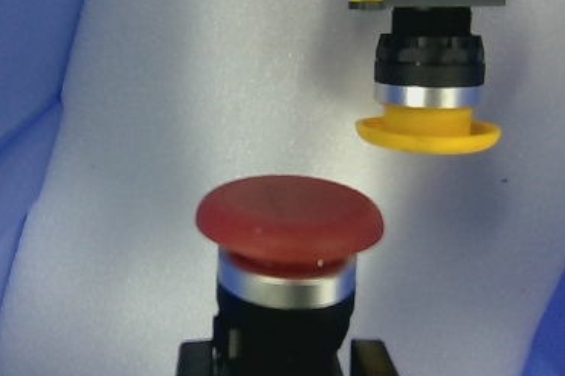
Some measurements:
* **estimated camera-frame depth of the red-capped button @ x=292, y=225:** 0.140 m.
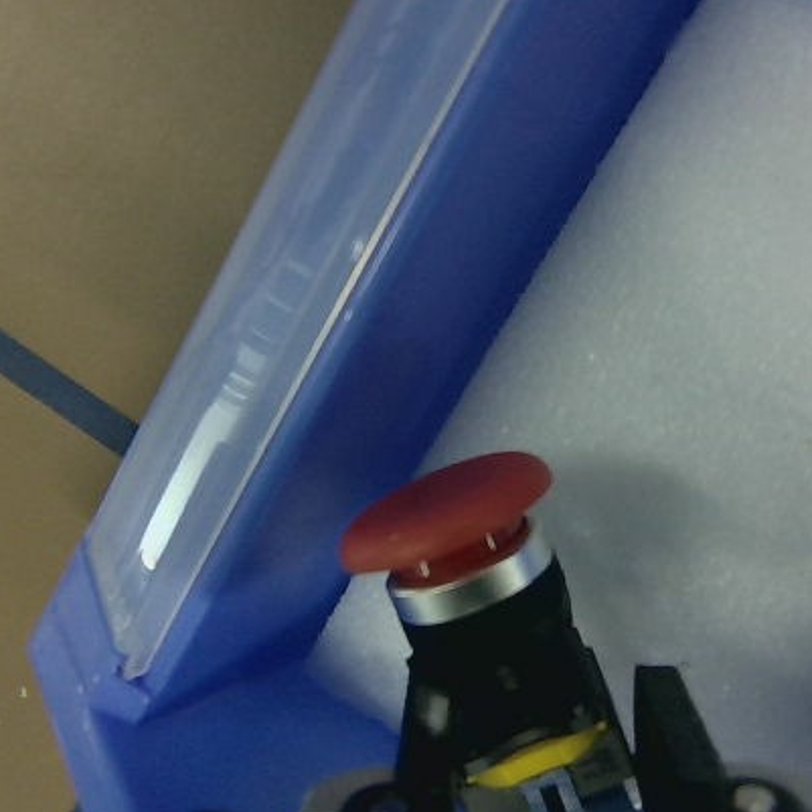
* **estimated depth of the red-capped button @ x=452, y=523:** 0.149 m.
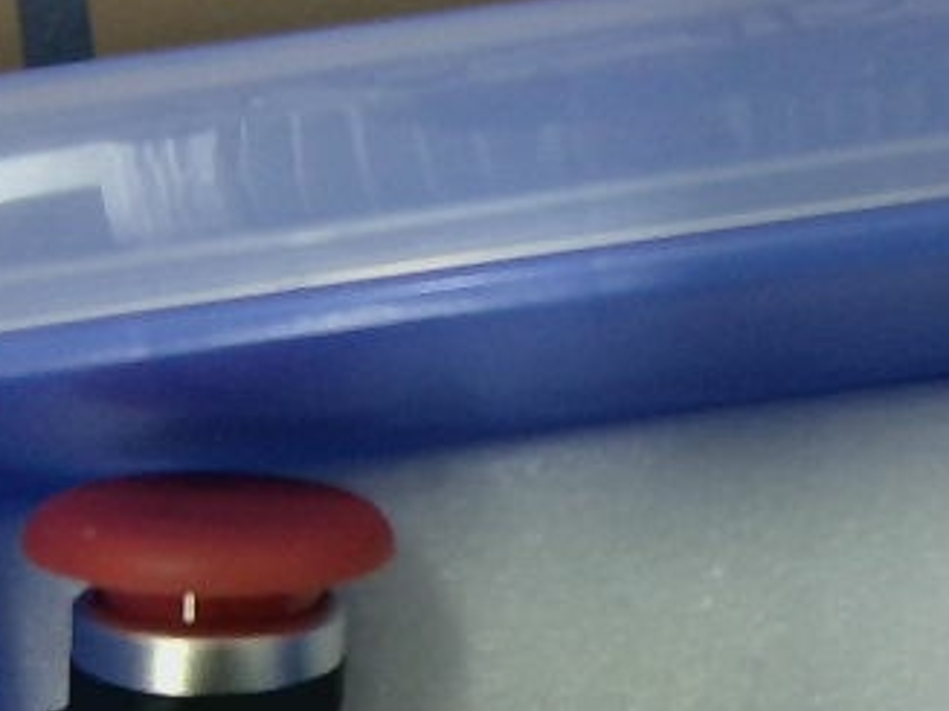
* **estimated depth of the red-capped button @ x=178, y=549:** 0.139 m.
